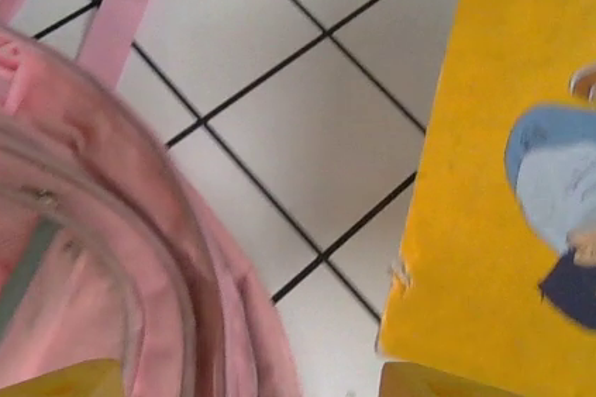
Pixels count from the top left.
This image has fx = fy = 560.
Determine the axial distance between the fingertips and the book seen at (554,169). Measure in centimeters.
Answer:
11.0 centimeters
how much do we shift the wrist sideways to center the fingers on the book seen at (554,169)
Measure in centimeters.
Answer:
10.9 centimeters to the right
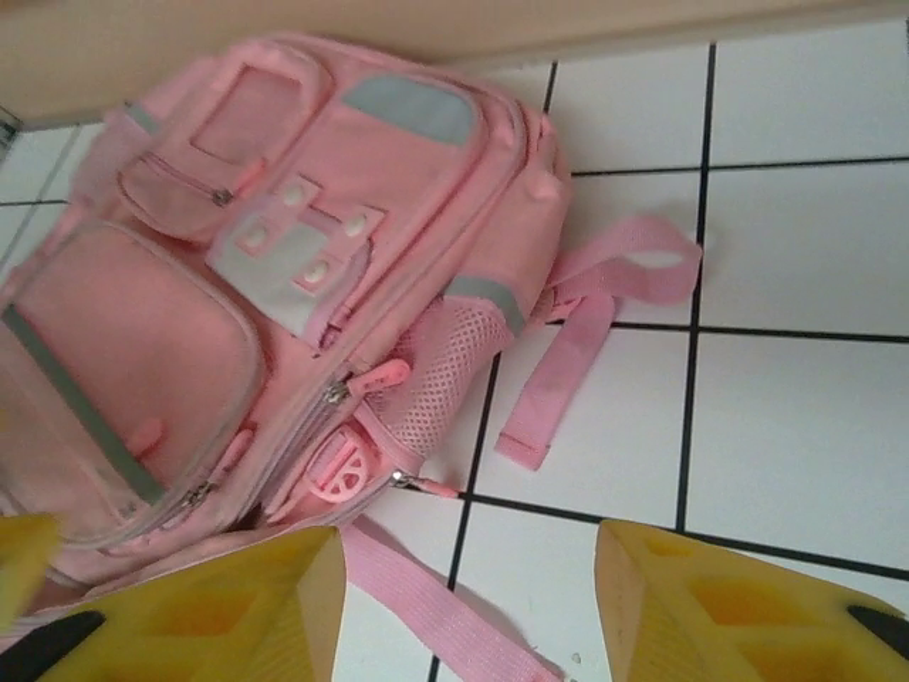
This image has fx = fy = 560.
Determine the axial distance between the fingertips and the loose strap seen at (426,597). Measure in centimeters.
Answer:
11.9 centimeters
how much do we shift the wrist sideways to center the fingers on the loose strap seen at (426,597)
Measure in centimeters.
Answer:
1.6 centimeters to the left
